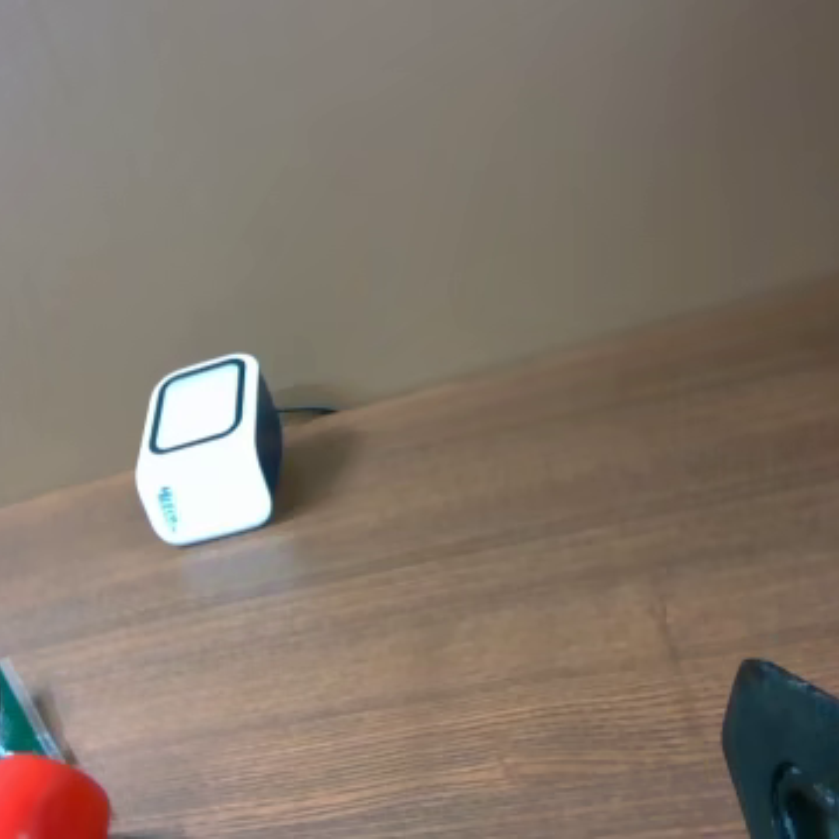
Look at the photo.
Is the boxy white scanner positioned to the left or right of the gripper in this frame? left
Tell me the distance between the camera and the boxy white scanner. Use cm. 50.8
